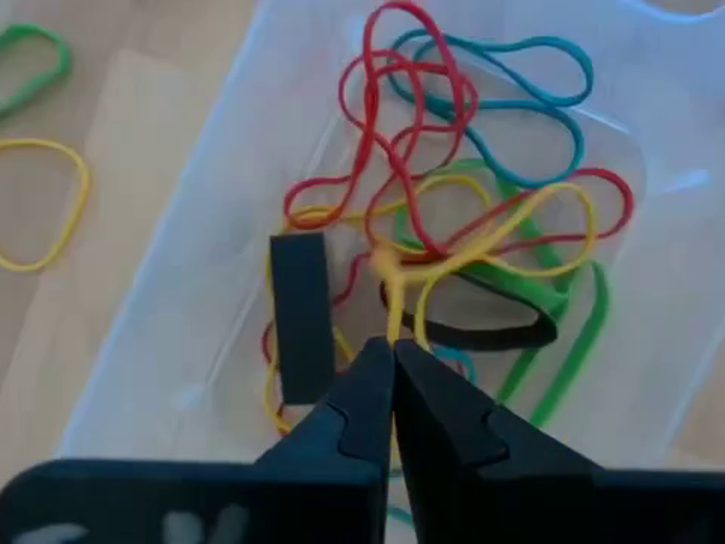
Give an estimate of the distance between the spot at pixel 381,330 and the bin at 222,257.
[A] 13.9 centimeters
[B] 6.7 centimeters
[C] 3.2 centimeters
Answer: [B] 6.7 centimeters
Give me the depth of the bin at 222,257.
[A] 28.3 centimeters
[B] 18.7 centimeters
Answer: [B] 18.7 centimeters
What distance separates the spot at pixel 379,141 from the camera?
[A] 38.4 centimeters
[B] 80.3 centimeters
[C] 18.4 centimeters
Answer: [C] 18.4 centimeters
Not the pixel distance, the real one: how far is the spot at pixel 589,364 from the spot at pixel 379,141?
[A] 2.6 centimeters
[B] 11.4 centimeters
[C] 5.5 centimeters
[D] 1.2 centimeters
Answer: [B] 11.4 centimeters
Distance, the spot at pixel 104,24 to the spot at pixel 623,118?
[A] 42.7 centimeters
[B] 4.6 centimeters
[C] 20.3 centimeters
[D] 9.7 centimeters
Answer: [C] 20.3 centimeters
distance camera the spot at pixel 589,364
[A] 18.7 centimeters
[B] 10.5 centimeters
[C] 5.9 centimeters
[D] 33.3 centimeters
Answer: [A] 18.7 centimeters
